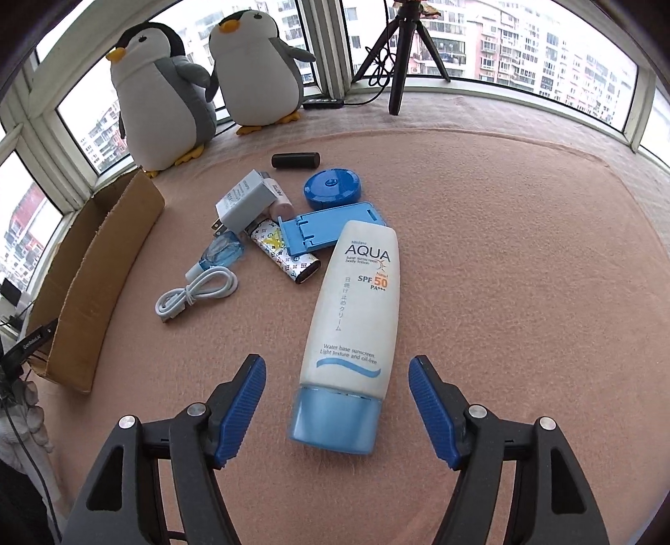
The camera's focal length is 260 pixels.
the depth at the blue round case at (333, 189)? Report lengths in cm. Roughly 20.7cm from the viewpoint.
How far is the blue phone stand at (323, 229) to the small blue bottle at (220, 254)? Report lengths in cm. Roughly 8.4cm in a straight line.
camera distance: the black cylinder at (295, 160) less than the small blue bottle at (220, 254)? (Y/N) N
farther from camera: the white AQUA sunscreen tube at (352, 310) or the patterned lighter at (285, 256)? I'd go with the patterned lighter.
Let me know the depth of the blue phone stand at (323, 229). Report lengths in cm. That's 18.7cm.
Distance of the black cylinder at (295, 160) relative to the white AQUA sunscreen tube at (352, 310)? Report lengths in cm. Roughly 19.0cm in a straight line.
The white charger at (245, 201) — depth? Report lengths in cm. It's 18.6cm away.
how far is it the patterned lighter at (285, 256) to the blue round case at (333, 189)
Report lengths in cm. Approximately 7.5cm.
